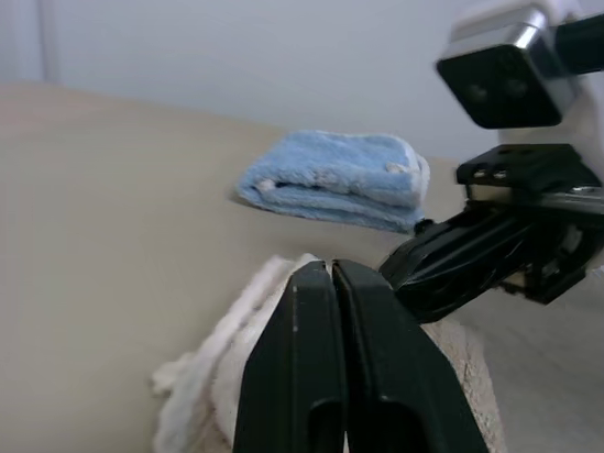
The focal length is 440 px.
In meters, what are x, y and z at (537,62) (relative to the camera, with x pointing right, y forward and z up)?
(0.082, 0.154, 0.057)

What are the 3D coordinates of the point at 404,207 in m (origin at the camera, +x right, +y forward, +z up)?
(0.087, 0.374, 0.016)

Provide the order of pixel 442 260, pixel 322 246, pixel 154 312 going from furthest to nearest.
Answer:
pixel 322 246
pixel 154 312
pixel 442 260

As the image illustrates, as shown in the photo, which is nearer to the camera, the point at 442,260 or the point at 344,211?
the point at 442,260

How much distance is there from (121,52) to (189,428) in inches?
30.88

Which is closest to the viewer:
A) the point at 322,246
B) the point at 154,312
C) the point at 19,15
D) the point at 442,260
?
the point at 442,260

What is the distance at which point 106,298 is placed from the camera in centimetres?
22.6

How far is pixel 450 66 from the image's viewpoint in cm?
17.0

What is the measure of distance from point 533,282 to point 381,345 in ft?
0.445

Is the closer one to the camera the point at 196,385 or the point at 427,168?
the point at 196,385

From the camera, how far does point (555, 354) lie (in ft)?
0.820

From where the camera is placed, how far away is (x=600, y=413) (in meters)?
0.212

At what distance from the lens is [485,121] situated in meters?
0.182

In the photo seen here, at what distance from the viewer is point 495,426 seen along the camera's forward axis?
0.633 feet

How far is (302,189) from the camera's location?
36.4 cm

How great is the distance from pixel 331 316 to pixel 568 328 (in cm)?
26.9

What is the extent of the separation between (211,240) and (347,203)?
0.124 meters

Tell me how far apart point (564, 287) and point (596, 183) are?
43 mm

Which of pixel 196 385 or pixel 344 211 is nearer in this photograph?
pixel 196 385

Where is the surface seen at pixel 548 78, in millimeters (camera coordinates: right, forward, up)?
(87, 157, 53)

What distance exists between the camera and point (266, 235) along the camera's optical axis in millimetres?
331

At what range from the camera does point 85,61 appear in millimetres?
794
